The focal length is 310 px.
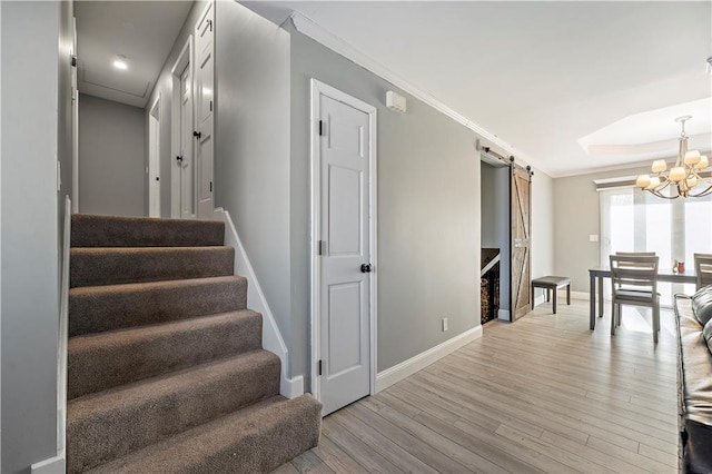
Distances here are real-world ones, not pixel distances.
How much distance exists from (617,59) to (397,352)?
282cm

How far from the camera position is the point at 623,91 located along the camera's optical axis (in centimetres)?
278

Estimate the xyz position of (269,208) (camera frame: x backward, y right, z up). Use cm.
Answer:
(-208, -59, 19)

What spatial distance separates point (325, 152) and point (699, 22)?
2438 millimetres

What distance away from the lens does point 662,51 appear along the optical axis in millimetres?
2180

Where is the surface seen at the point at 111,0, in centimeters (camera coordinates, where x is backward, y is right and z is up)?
(-299, -238, 231)

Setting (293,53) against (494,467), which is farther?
(293,53)

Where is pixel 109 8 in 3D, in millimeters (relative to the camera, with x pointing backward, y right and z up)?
(-3094, -2489, 2309)

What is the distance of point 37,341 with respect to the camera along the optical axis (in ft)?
3.68

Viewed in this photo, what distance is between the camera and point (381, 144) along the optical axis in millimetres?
2443

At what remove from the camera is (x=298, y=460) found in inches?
64.0

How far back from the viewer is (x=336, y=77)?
214cm

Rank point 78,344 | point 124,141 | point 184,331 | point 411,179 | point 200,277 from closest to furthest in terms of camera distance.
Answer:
1. point 78,344
2. point 184,331
3. point 200,277
4. point 411,179
5. point 124,141

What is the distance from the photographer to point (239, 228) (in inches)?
96.8

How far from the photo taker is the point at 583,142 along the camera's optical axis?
15.3 ft

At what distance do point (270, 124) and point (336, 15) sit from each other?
2.53ft

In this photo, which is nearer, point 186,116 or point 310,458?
point 310,458

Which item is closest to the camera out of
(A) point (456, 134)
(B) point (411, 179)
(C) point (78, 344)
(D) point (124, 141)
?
(C) point (78, 344)

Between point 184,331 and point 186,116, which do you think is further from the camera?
point 186,116

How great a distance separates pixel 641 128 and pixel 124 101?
806 centimetres

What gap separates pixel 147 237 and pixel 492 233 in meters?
4.32

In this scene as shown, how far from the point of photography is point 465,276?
353 cm

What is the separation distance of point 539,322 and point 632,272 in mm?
1261
